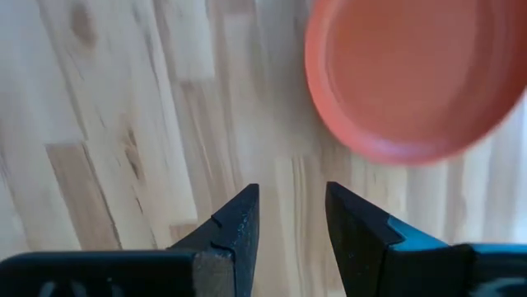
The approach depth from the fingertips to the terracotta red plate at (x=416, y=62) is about 15.5 centimeters.
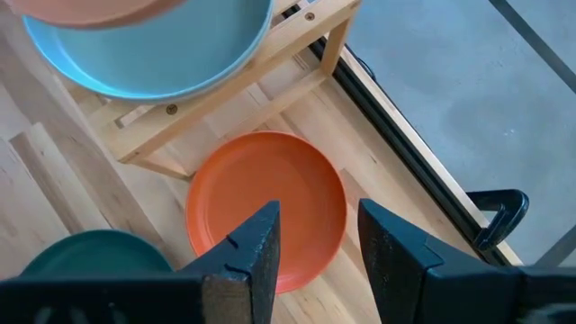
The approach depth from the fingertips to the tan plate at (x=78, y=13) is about 7.0 centimeters.
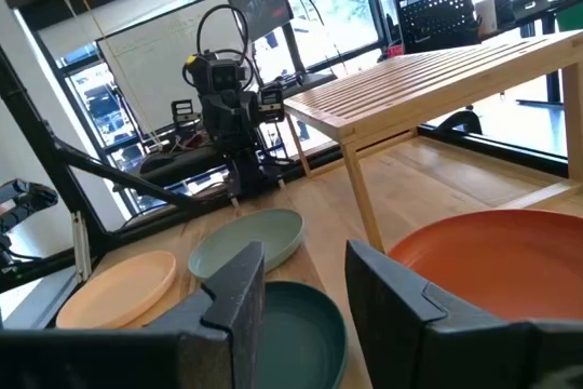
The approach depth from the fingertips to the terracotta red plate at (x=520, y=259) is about 17.8 centimeters.
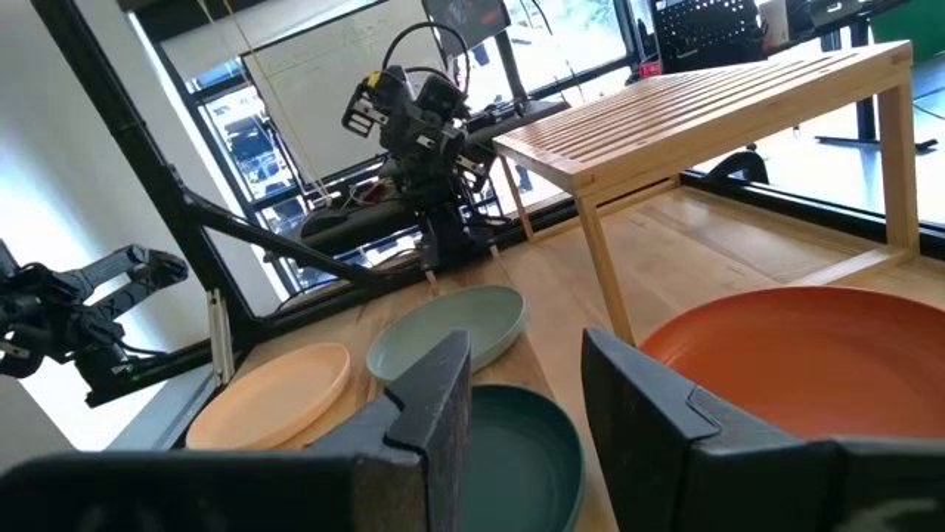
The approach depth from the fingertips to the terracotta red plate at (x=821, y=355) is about 17.8 centimeters.
